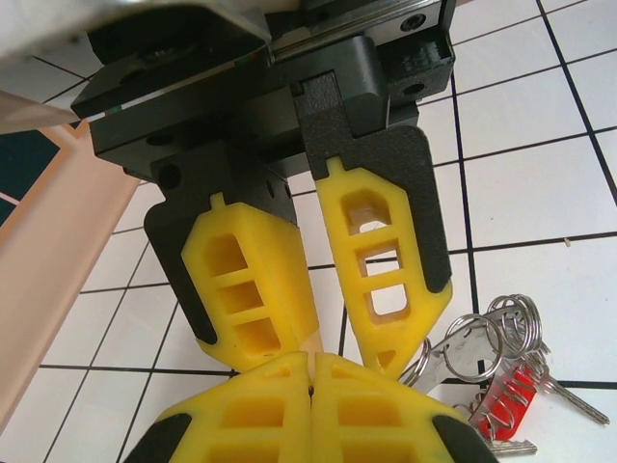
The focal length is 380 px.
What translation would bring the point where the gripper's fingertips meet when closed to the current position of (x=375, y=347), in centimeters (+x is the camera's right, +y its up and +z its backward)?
(1.6, 0.5, -0.4)

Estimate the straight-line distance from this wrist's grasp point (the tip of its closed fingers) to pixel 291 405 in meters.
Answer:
0.027

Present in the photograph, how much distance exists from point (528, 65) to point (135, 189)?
57.4 centimetres

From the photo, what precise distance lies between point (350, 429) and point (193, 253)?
0.190 feet

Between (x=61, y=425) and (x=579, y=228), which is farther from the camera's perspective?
(x=61, y=425)

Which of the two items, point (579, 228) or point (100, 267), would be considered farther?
point (100, 267)

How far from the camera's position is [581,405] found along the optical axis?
210 mm

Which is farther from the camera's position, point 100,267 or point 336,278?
point 100,267

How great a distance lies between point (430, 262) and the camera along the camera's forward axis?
0.091 meters

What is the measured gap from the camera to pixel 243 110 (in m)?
0.093

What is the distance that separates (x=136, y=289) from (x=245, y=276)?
1.375 feet

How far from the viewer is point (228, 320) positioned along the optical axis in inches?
3.93

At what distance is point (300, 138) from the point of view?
0.414 ft

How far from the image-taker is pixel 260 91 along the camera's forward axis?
89 mm

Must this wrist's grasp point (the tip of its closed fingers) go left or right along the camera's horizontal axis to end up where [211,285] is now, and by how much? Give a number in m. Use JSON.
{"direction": "left", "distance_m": 0.026}

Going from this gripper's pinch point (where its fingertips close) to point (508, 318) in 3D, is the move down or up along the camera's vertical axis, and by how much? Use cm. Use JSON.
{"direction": "down", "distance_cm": 2.0}

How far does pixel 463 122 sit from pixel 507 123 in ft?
0.139

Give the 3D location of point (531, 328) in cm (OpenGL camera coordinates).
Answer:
(13.8, -5.8, -23.1)

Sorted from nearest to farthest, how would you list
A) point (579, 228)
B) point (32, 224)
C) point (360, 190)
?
point (360, 190) < point (579, 228) < point (32, 224)

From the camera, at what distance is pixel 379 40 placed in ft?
0.317

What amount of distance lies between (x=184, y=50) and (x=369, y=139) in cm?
4.9

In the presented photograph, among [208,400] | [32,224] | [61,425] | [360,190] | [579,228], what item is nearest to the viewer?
[208,400]

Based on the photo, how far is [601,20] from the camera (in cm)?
37.5

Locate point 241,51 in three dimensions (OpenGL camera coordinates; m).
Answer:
(-0.015, 0.043, -0.089)

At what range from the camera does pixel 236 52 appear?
0.293 ft

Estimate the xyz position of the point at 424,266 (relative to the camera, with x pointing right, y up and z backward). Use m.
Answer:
(0.028, -0.008, -0.092)
